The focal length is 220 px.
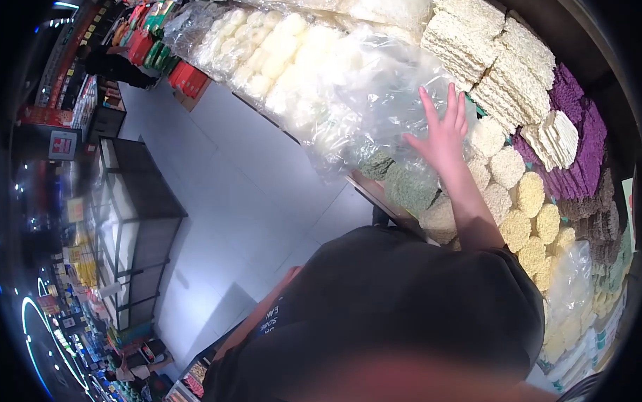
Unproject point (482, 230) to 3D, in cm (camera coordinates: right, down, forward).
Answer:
(32.1, 5.7, 33.8)

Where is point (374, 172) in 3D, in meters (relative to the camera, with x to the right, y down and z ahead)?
(0.149, -0.079, 0.581)

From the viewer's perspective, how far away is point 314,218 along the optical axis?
1513mm

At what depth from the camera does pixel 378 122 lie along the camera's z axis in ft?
1.530

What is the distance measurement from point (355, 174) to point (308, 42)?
51.6cm

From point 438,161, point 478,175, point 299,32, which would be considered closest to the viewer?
point 438,161

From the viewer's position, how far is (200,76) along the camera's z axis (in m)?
1.548

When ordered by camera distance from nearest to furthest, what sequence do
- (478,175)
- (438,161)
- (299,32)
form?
(438,161) < (478,175) < (299,32)

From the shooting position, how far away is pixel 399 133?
1.543 ft

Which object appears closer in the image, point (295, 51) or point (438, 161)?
point (438, 161)

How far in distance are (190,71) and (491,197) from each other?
92.13 inches

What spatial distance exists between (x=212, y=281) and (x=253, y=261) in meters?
0.597

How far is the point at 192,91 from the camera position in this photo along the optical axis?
62.10 inches

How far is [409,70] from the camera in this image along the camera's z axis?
0.380 metres

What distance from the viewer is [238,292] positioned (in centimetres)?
164.4

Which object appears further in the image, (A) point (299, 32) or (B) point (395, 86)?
(A) point (299, 32)

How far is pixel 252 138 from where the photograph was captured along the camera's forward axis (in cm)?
163.3

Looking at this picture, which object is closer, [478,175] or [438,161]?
[438,161]

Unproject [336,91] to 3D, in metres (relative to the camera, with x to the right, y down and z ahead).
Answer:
(0.035, -0.239, 0.428)

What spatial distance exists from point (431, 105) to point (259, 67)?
610 mm

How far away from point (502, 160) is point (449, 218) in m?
0.222

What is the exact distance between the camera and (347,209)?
1429 millimetres

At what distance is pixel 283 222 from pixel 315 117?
3.691 feet
